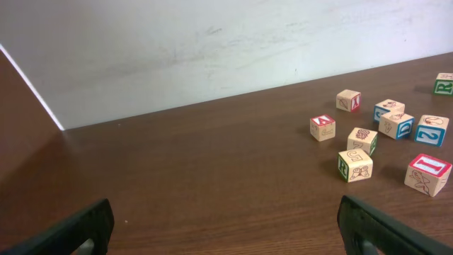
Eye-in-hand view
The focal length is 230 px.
Input: Taking the cube near (354, 159) as zero, is the gripper's sideways error toward the camera's right or left?
Output: Left.
Input: If the gripper moved sideways into the block near (428, 169), which side of the gripper, left or right, would trail behind the contact, as the camera sees it?
Output: Left.
Input: Passing an item from the spot of the block near (428, 169) to the spot of the cube near (354, 159), which image direction does it move: left or right?
Output: Left.
